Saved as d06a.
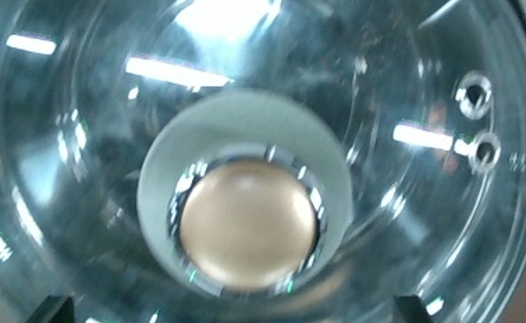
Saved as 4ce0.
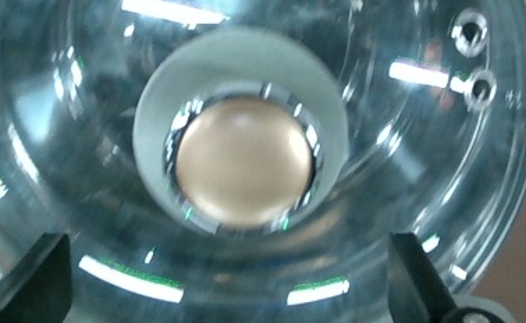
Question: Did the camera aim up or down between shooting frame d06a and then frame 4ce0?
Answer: down

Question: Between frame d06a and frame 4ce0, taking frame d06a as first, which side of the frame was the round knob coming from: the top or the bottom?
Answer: the bottom

